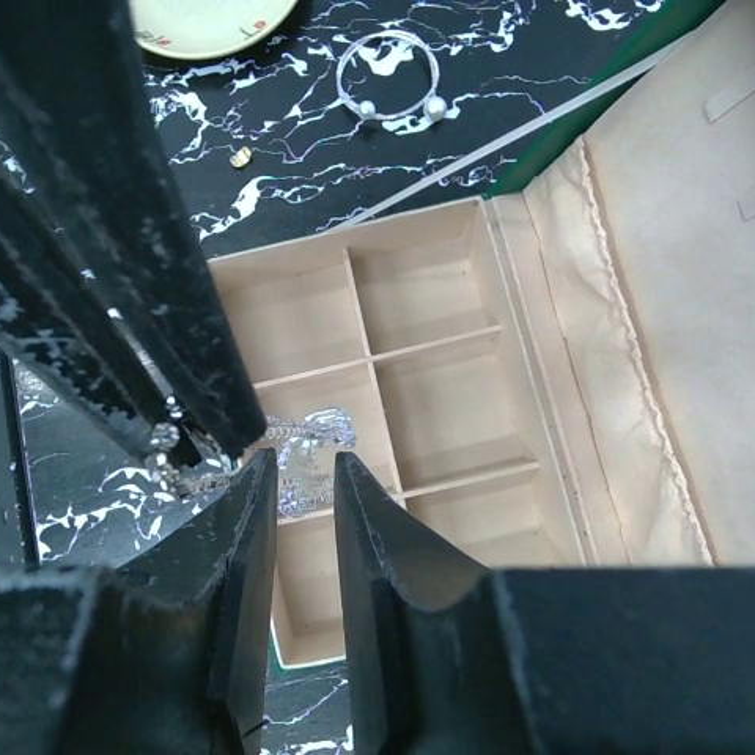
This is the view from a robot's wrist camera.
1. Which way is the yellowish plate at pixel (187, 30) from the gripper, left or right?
Left, I think.
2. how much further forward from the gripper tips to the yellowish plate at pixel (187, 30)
Something like 38.4 cm.
